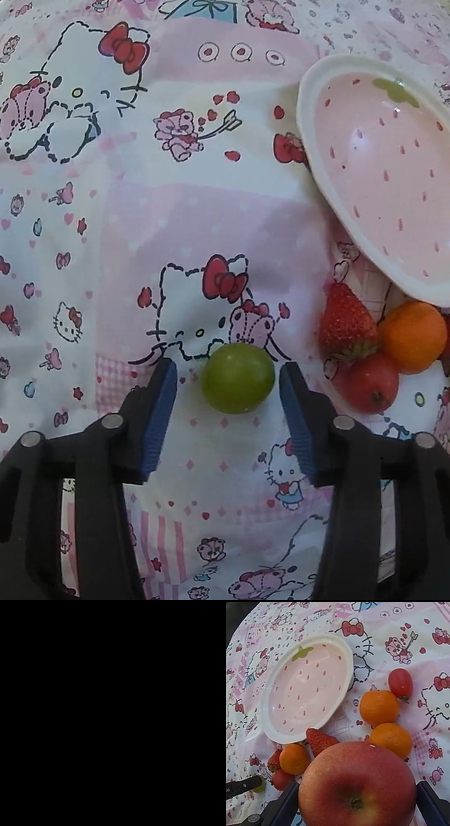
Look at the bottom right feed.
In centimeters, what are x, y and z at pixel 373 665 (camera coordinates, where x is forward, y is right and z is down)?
(23.4, 4.9, -7.1)

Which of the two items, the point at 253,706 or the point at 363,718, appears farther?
the point at 253,706

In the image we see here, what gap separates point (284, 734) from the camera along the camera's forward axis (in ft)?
0.856

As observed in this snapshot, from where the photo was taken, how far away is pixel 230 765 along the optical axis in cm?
32.4

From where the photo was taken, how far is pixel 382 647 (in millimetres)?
230

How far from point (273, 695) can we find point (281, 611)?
0.355 metres

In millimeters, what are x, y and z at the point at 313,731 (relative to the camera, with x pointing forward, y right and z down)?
(203, -30, 20)

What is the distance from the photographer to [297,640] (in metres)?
0.339

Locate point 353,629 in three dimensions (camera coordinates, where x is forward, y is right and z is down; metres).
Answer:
(0.261, 0.021, -0.144)

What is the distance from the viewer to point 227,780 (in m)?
0.311

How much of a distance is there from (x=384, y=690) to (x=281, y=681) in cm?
22.4

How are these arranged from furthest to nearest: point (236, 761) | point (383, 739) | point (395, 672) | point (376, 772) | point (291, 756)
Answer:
point (236, 761) → point (291, 756) → point (395, 672) → point (383, 739) → point (376, 772)

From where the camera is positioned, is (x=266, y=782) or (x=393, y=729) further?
(x=266, y=782)

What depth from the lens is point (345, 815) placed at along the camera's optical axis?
76 millimetres

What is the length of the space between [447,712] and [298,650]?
280 mm

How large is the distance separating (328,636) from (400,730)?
20.8 cm

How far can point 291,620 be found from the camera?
403 millimetres

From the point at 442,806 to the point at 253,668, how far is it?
0.468 m

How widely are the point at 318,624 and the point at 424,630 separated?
0.217m

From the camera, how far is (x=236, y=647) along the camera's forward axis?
474 millimetres

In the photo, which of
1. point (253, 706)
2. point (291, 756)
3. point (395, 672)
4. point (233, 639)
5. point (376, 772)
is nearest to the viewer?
point (376, 772)

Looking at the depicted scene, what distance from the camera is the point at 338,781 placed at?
0.082 meters
